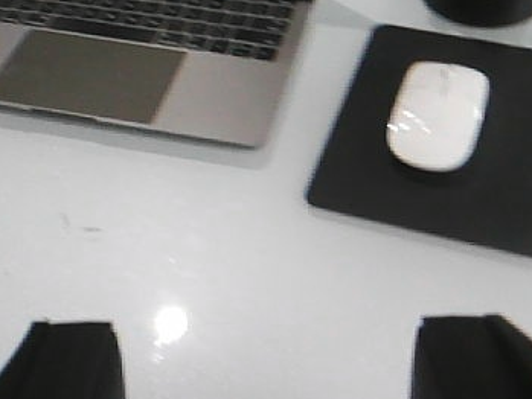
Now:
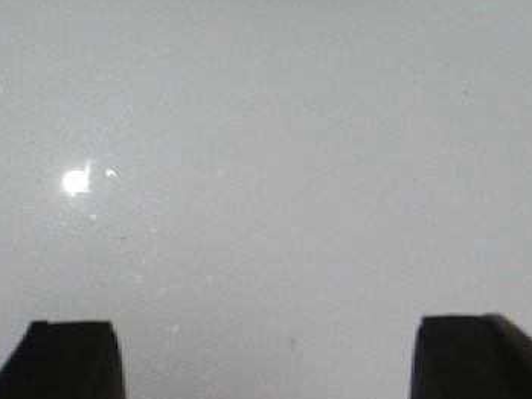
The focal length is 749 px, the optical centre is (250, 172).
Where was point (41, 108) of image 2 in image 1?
[203, 383]
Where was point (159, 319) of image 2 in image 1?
out of view
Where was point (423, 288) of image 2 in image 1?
out of view
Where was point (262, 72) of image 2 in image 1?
hidden
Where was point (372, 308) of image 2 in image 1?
out of view
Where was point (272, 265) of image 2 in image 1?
out of view
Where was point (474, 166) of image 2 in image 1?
out of view
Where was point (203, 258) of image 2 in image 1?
out of view
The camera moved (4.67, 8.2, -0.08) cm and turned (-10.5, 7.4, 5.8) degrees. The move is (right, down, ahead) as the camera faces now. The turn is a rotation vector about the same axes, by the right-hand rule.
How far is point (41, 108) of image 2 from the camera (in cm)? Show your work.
Match in image 1: (203, 383)
Lens distortion: small
Corrected for the turn = (203, 383) rotated by (10.5, -7.4, -5.8) degrees = (122, 251)
Parallax in y = 251 - 108 = 143 px
Pixels from centre = 251 - 172 = 79 px
Depth = (focal length * move down - pixels from centre * move ahead) / parallax = (749 * 8.2 - 79 * (-0.08)) / 143 = (6141.8 - (-6.32)) / 143 = 6148.12 / 143 = 43.0 cm
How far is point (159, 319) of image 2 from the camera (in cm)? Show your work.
Match in image 1: out of view, so can't triangulate
Depth by eye ≈ 36.8 cm
